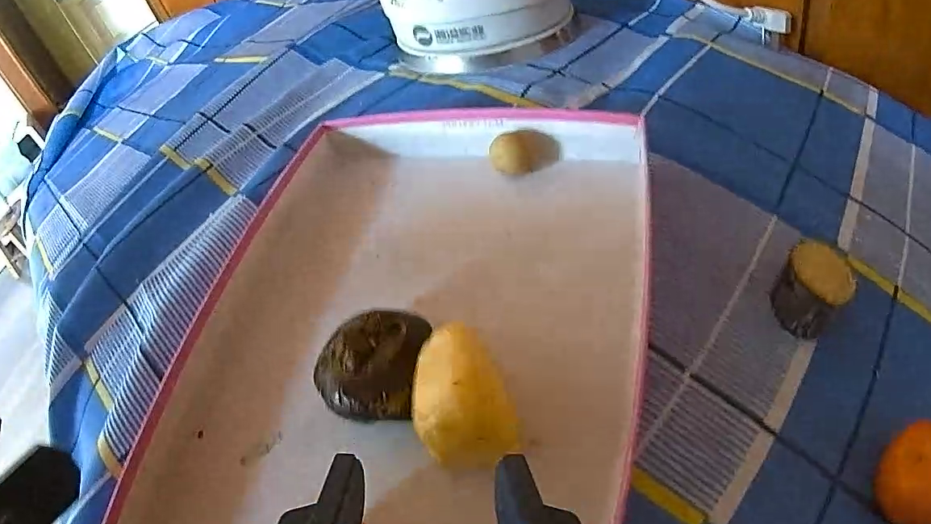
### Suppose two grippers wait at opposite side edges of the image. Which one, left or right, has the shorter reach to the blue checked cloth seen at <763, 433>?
Right.

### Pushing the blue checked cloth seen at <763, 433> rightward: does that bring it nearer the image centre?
No.

